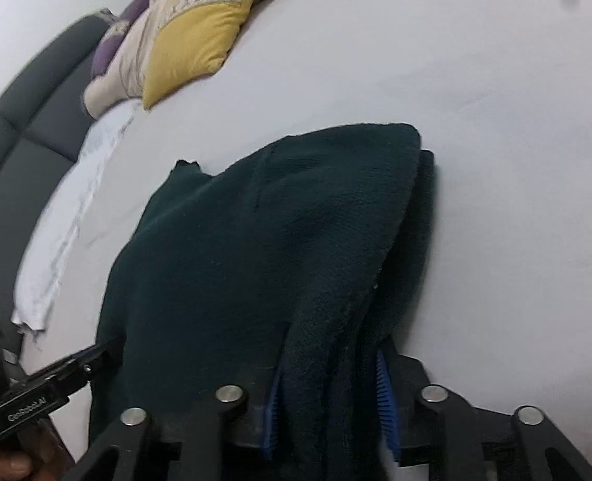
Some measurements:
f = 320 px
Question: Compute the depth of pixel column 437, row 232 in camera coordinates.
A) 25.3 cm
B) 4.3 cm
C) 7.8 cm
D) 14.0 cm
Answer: D

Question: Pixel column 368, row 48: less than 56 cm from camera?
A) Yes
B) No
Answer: A

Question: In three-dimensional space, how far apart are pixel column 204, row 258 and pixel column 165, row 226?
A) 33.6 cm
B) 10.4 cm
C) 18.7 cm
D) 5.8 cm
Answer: D

